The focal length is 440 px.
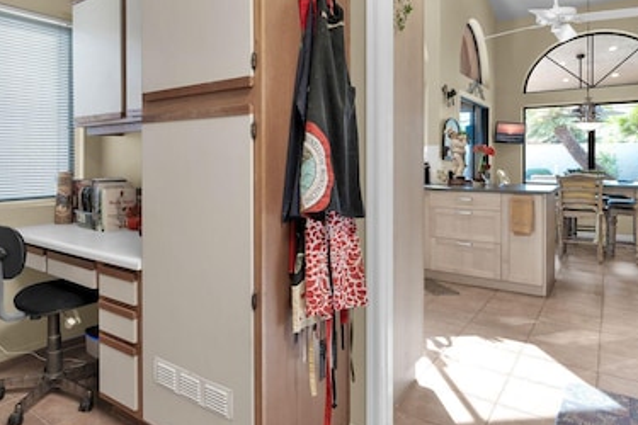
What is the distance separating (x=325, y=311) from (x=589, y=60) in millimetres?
7913

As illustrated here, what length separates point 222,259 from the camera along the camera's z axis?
1.64 metres

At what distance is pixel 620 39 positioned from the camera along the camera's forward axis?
7439 millimetres

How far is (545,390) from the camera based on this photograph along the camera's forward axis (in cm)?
277

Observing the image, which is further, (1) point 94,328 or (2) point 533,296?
(2) point 533,296

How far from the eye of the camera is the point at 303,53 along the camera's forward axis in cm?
164

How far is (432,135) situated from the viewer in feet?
16.3

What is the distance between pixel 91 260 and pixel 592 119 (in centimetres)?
781

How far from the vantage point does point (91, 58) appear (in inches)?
104

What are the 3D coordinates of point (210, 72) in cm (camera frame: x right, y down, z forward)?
(-42, -53, 160)

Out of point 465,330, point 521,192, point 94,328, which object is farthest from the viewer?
point 521,192

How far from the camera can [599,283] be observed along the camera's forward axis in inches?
197

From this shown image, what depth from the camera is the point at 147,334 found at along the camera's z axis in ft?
6.23

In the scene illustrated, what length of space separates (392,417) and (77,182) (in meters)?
2.40

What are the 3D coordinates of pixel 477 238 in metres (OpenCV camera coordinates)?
(1.50, 0.22, 4.68)

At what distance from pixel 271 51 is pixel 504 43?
7.75m

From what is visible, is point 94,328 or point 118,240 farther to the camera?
point 94,328

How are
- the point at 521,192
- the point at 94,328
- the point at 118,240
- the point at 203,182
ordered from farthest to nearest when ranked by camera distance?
the point at 521,192, the point at 94,328, the point at 118,240, the point at 203,182

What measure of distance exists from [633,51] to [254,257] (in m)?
8.11

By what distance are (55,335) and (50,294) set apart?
25 centimetres

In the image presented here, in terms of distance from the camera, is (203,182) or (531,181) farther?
(531,181)

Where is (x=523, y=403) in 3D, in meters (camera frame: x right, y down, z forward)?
(1.03, 0.98, 2.62)

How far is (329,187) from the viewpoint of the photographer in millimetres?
1578
